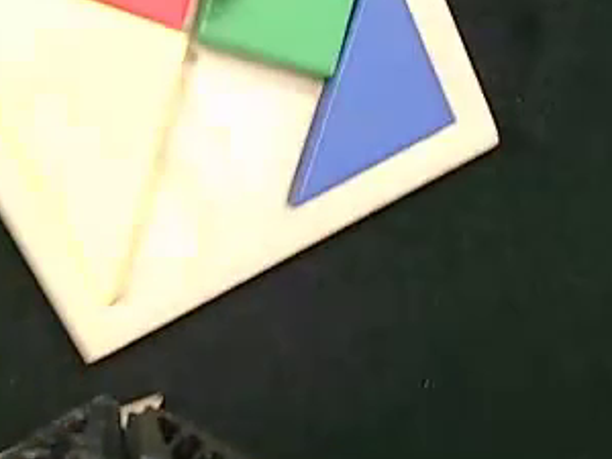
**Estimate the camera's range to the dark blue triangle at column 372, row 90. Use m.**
0.250

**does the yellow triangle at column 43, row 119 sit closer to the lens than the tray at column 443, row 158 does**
Yep.

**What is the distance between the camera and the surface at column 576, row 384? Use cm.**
28.3

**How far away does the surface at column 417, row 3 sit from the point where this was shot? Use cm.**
25.3

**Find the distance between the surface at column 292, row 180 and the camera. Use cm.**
24.5

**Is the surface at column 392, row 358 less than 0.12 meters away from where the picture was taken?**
Nope.

